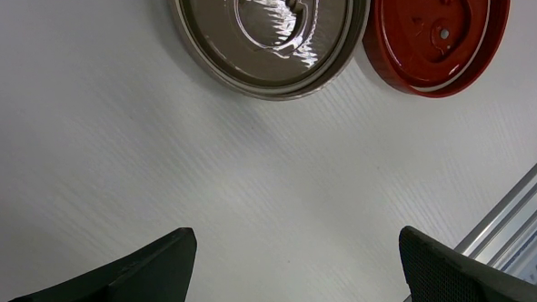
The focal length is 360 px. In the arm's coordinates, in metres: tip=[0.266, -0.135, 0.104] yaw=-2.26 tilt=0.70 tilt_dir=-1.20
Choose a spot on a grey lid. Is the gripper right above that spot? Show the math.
Grey lid: at (270, 26)
Where the gripper would land: (241, 184)
Error right in the picture: about 0.020 m
Error up in the picture: about 0.095 m
Picture right, in the arm's axes = (cos(yaw), sin(yaw)) = (cos(-2.26), sin(-2.26)) = (-0.636, -0.772)
Picture up, in the arm's axes = (-sin(yaw), cos(yaw)) = (0.772, -0.636)
Move = error right * picture right + error up * picture up = 0.020 * (-0.636, -0.772) + 0.095 * (0.772, -0.636) = (0.061, -0.076) m
Goal = tip + move = (0.266, -0.135) + (0.061, -0.076) = (0.327, -0.211) m
Distance to move = sqrt(0.061^2 + (-0.076)^2) = 0.097 m
Lined up (within 0.02 m)? 0.097 >= 0.02, so no
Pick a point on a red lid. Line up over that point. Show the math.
Red lid: at (437, 22)
Where the gripper would land: (241, 184)
Error right in the picture: about 0.145 m
Error up in the picture: about 0.105 m
Picture right, in the arm's axes = (cos(yaw), sin(yaw)) = (cos(-2.26), sin(-2.26)) = (-0.636, -0.772)
Picture up, in the arm's axes = (-sin(yaw), cos(yaw)) = (0.772, -0.636)
Move = error right * picture right + error up * picture up = 0.145 * (-0.636, -0.772) + 0.105 * (0.772, -0.636) = (-0.011, -0.179) m
Goal = tip + move = (0.266, -0.135) + (-0.011, -0.179) = (0.255, -0.314) m
Distance to move = sqrt((-0.011)^2 + (-0.179)^2) = 0.179 m
Lined up before the move (within 0.02 m)? 0.179 >= 0.02, so no
